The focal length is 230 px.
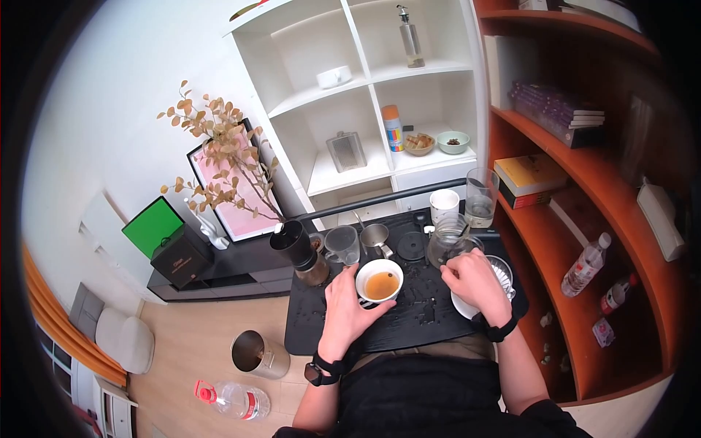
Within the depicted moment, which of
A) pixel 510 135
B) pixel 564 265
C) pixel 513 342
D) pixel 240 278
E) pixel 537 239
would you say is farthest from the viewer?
pixel 240 278

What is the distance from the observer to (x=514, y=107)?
50.5 cm

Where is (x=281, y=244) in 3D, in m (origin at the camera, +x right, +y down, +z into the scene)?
(-0.194, 0.041, 0.501)

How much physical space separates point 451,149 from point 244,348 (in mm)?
1403

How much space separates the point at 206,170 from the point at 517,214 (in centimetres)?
153.7

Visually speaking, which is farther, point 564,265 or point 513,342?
point 564,265

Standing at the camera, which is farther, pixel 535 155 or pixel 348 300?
pixel 535 155

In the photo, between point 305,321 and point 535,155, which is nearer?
point 305,321

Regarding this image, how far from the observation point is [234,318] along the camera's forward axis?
55.45 inches

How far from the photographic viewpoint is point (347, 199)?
4.755 feet

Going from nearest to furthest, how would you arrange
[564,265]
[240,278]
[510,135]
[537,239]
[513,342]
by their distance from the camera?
[513,342] → [564,265] → [537,239] → [510,135] → [240,278]

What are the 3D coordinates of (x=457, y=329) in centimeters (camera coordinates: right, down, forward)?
(19.9, 21.9, 40.9)

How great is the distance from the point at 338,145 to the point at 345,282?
58.0 centimetres

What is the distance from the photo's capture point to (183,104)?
656mm

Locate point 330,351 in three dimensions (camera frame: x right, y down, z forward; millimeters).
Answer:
(-59, 223, 352)

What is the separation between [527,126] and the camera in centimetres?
45.1

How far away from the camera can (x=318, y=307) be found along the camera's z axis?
1.776 ft

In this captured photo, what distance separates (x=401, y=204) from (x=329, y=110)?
2.216ft

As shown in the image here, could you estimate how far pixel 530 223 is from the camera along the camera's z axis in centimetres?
61.5

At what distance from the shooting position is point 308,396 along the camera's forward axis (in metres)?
0.336

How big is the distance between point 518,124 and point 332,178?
721mm

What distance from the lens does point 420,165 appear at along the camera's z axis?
0.836 m

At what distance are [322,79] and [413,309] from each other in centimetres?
70.1
